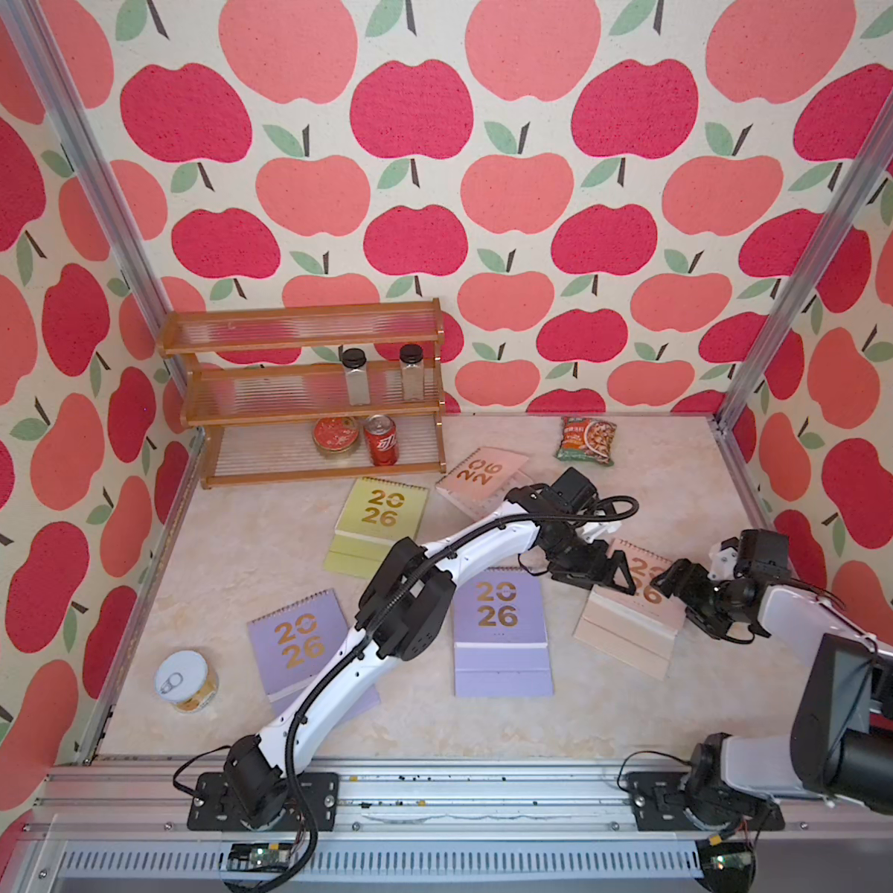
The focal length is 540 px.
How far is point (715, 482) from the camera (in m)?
1.114
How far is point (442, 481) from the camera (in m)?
1.105
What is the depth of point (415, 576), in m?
0.593
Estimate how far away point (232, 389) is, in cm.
120.7
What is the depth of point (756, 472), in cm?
116.4
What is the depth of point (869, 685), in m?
0.449
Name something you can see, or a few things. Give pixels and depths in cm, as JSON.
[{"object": "red soda can", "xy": [380, 428], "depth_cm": 104.7}, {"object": "green orange snack packet", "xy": [580, 439], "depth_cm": 115.9}, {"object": "wooden spice rack shelf", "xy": [340, 391], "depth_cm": 100.7}, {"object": "flat red tin can", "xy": [335, 436], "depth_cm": 112.8}]
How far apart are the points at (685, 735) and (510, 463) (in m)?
0.534
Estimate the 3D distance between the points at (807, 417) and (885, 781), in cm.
74.0
